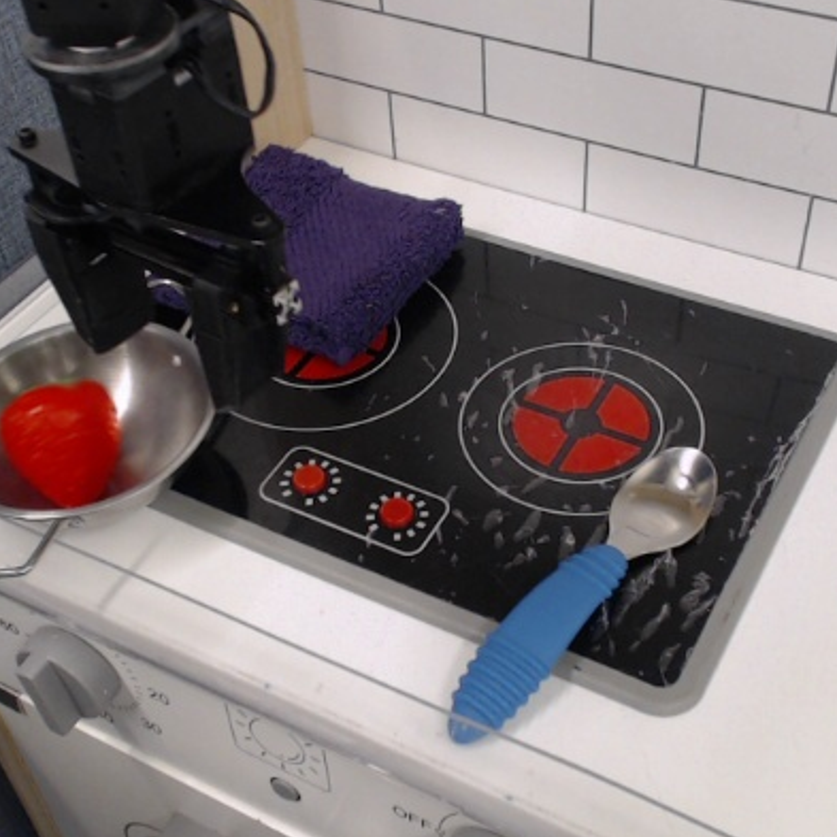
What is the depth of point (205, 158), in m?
0.363
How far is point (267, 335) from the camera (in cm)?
38.8
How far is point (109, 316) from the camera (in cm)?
41.0
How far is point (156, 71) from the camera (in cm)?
33.6
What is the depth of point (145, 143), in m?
0.342
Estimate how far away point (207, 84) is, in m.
0.353
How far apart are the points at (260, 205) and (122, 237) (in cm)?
5.2
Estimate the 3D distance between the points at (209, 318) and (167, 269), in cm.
2.7
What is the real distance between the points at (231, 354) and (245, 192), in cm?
4.5
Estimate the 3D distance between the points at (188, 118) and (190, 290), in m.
0.047
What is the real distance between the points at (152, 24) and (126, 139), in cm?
3.0
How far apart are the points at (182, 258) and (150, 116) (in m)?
0.043
